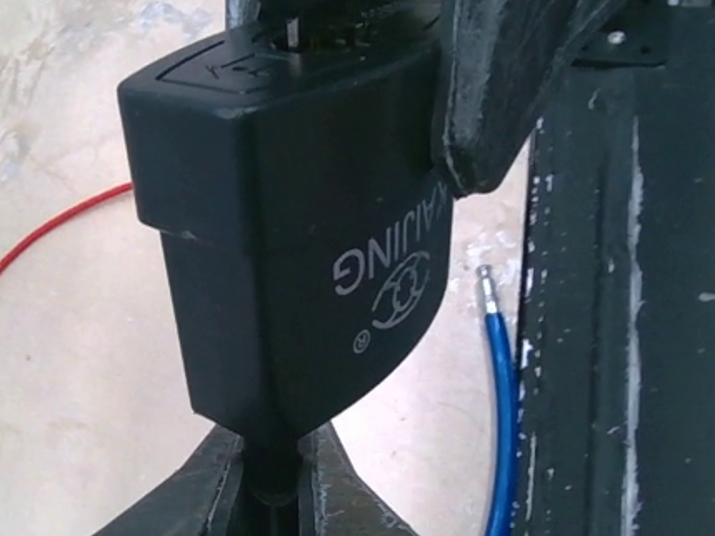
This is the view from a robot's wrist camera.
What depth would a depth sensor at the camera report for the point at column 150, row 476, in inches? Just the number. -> 16.1
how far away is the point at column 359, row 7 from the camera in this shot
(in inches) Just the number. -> 4.0
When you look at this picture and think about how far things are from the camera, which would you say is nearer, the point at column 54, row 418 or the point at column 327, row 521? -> point at column 327, row 521
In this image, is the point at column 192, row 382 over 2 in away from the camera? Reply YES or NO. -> YES.
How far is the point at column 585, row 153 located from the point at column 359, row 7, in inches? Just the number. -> 15.7
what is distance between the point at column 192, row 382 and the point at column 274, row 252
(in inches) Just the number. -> 1.1
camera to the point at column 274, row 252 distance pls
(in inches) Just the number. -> 3.1
